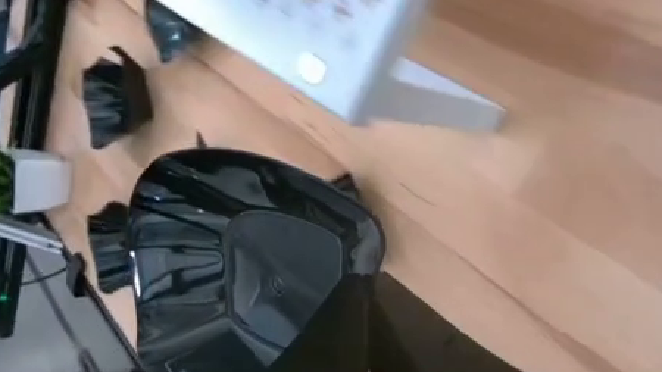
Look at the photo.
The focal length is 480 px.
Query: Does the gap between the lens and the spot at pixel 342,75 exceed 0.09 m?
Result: Yes
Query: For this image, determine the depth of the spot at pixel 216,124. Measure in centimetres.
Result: Estimated at 41.2 cm.
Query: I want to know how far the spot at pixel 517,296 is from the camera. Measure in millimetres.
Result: Close to 256 mm.
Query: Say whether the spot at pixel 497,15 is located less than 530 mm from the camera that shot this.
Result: Yes
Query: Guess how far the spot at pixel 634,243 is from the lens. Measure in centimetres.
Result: 22.3 cm from the camera.
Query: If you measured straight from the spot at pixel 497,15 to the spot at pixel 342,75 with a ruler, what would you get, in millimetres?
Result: Looks like 145 mm.
